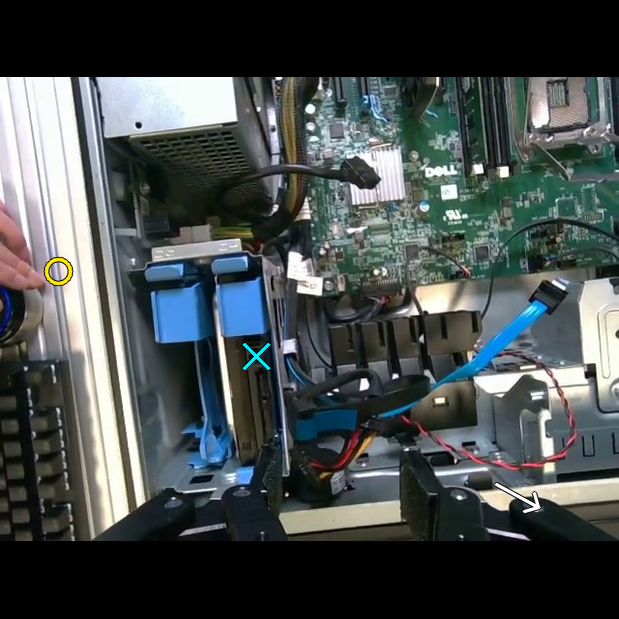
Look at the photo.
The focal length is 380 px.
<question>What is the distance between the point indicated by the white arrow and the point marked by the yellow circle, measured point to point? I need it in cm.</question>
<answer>~39.4 cm.</answer>
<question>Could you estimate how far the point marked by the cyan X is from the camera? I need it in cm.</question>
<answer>~19.3 cm.</answer>
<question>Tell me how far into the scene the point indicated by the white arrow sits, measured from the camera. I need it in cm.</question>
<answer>~9.1 cm.</answer>
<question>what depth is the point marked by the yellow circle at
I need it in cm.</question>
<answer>~34.8 cm.</answer>
